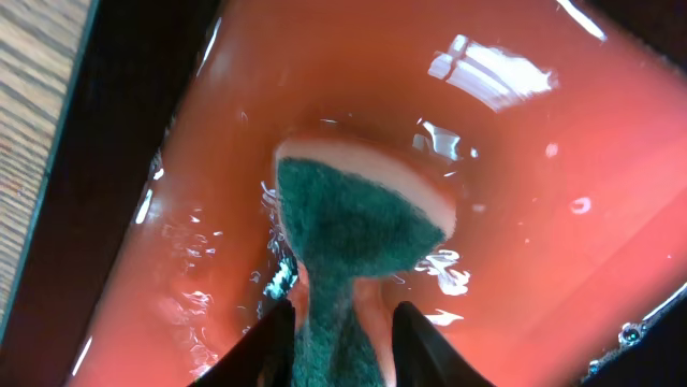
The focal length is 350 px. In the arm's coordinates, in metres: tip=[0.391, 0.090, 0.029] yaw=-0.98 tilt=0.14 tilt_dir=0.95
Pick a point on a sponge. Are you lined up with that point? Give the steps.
Sponge: pixel (368, 214)
Going straight down, the gripper lands at: (341, 316)
Gap right in the image: about 0.006 m
Gap up in the image: about 0.031 m
Image right, in the arm's axes = (cos(yaw), sin(yaw)) = (cos(-0.98), sin(-0.98)) = (0.557, -0.830)
Image up, in the arm's axes = (-sin(yaw), cos(yaw)) = (0.830, 0.557)
Move = gap right * image right + gap up * image up = 0.006 * (0.557, -0.830) + 0.031 * (0.830, 0.557) = (0.029, 0.012) m
Target = tip + move = (0.391, 0.090) + (0.029, 0.012) = (0.420, 0.102) m
Length of the move = sqrt(0.029^2 + 0.012^2) = 0.031 m
Lined up (within 0.02 m)? 0.031 >= 0.02, so no
